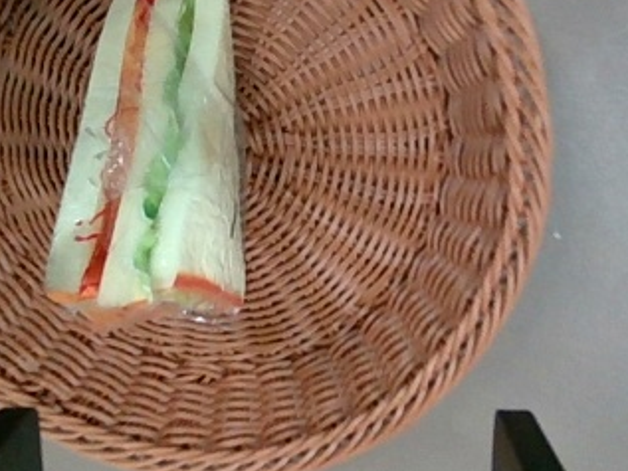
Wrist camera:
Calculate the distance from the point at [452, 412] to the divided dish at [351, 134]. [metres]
No divided dish visible.

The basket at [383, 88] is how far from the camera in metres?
0.33 metres.

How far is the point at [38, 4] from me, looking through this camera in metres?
0.35 metres.

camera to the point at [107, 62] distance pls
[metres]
0.30 metres.

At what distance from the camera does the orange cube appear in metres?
Not in the image.

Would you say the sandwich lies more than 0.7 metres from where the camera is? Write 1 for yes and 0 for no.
0

